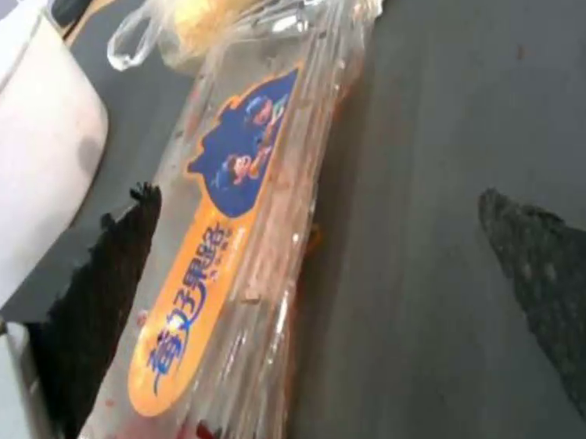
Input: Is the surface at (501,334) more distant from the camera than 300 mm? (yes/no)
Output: no
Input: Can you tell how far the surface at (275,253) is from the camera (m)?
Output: Roughly 0.134 m from the viewpoint.
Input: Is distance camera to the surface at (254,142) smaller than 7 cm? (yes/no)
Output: no
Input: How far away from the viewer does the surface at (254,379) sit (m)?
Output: About 0.119 m from the camera.
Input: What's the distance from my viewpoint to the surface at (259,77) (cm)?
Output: Looks like 17.8 cm.
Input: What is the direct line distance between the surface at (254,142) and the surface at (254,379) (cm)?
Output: Roughly 7.2 cm.
